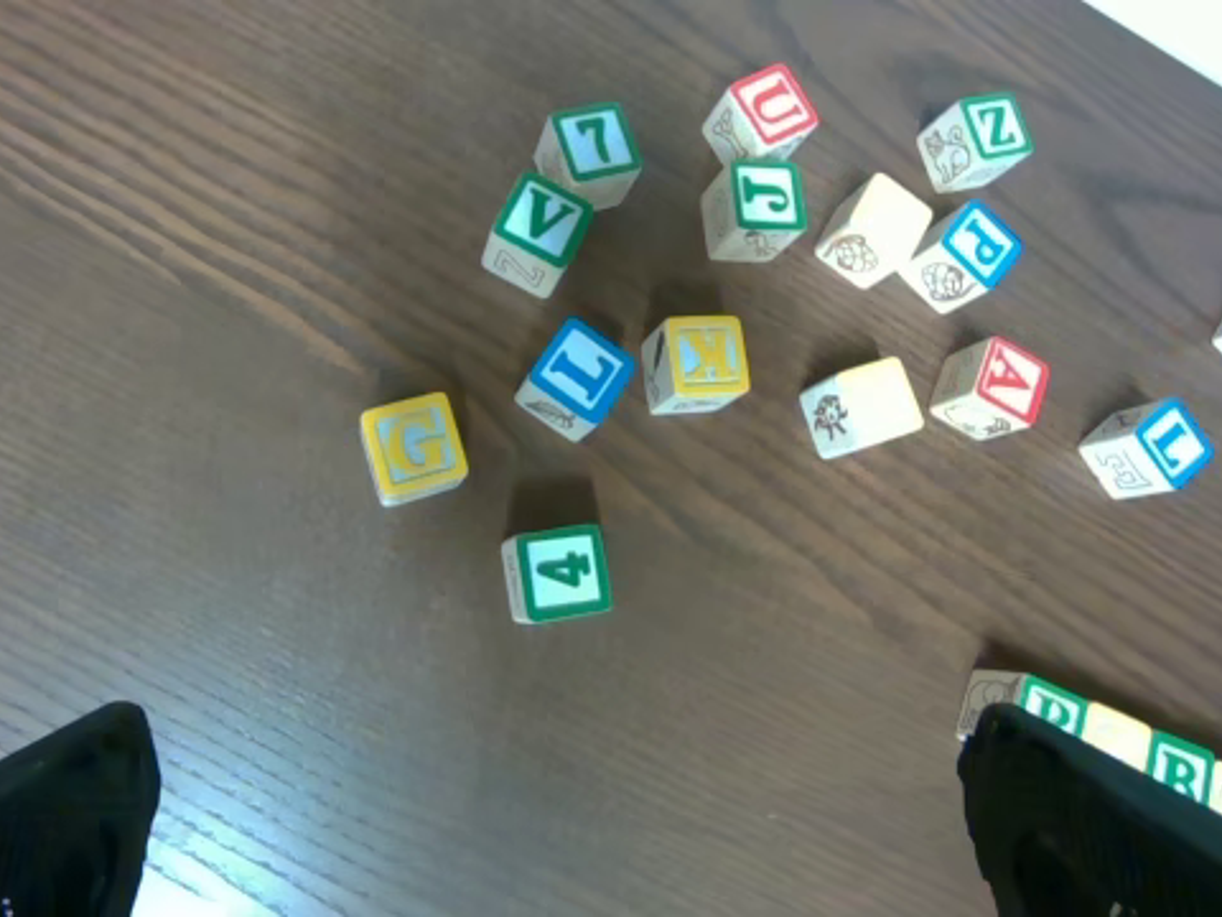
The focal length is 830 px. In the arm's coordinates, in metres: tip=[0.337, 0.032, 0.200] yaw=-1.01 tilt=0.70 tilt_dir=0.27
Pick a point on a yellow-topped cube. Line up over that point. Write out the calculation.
Yellow-topped cube: pixel (408, 429)
Spot straight below the gripper: (413, 672)
Gap right in the image ≈ -0.007 m
Gap up in the image ≈ 0.080 m
Image right, in the arm's axes = (cos(yaw), sin(yaw)) = (cos(-1.01), sin(-1.01)) = (0.532, -0.847)
Image up, in the arm's axes = (-sin(yaw), cos(yaw)) = (0.847, 0.532)
Move = gap right × image right + gap up × image up = -0.007 × (0.532, -0.847) + 0.080 × (0.847, 0.532) = (0.064, 0.048) m
New position = tip + move = (0.337, 0.032) + (0.064, 0.048) = (0.401, 0.080) m
Distance to move = √(0.064² + 0.048²) = 0.080 m
Lined up before the move (within 0.02 m)? 0.080 ≥ 0.02, so no
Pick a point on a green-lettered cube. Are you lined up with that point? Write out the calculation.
Green-lettered cube: pixel (556, 571)
Spot straight below the gripper: (413, 672)
Gap right in the image ≈ 0.044 m
Gap up in the image ≈ 0.034 m
Image right, in the arm's axes = (cos(yaw), sin(yaw)) = (cos(-1.01), sin(-1.01)) = (0.532, -0.847)
Image up, in the arm's axes = (-sin(yaw), cos(yaw)) = (0.847, 0.532)
Move = gap right × image right + gap up × image up = 0.044 × (0.532, -0.847) + 0.034 × (0.847, 0.532) = (0.052, -0.019) m
New position = tip + move = (0.337, 0.032) + (0.052, -0.019) = (0.389, 0.013) m
Distance to move = √(0.052² + (-0.019)²) = 0.055 m
Lined up (within 0.02 m)? 0.055 ≥ 0.02, so no
